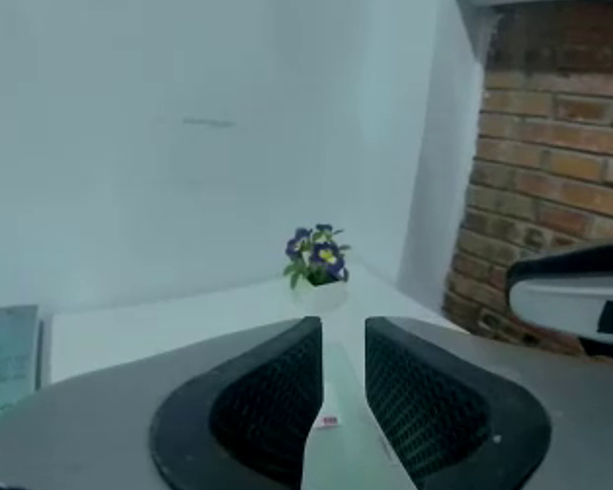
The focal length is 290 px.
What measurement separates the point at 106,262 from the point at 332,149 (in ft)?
1.52

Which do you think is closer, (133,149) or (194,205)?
(133,149)

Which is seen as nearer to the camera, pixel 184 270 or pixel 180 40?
pixel 180 40

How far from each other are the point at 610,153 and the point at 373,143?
1.640ft

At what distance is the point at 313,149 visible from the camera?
565 mm

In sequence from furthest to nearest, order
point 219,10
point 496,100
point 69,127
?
point 496,100
point 219,10
point 69,127

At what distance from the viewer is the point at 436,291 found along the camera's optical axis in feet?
2.55

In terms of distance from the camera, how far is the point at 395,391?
0.10 meters

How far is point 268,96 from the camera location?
474 millimetres

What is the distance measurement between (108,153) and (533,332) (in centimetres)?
89.2

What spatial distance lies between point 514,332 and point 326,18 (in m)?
0.82

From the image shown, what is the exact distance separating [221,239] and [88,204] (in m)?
0.22

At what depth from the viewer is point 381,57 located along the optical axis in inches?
21.77

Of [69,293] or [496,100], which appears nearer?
[69,293]

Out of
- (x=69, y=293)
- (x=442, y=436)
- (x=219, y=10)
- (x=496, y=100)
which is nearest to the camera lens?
(x=442, y=436)

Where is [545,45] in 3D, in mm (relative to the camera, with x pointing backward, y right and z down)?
(-417, 515, -401)

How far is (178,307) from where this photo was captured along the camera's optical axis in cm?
49.4

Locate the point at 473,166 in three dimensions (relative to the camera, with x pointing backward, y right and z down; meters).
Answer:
(-0.631, 0.405, -0.176)

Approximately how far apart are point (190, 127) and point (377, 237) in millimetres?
453

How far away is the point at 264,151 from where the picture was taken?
511 millimetres

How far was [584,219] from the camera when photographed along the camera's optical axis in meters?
0.45

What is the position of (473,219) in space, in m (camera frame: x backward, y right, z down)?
(-0.660, 0.407, -0.049)

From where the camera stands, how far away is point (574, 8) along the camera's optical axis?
334mm
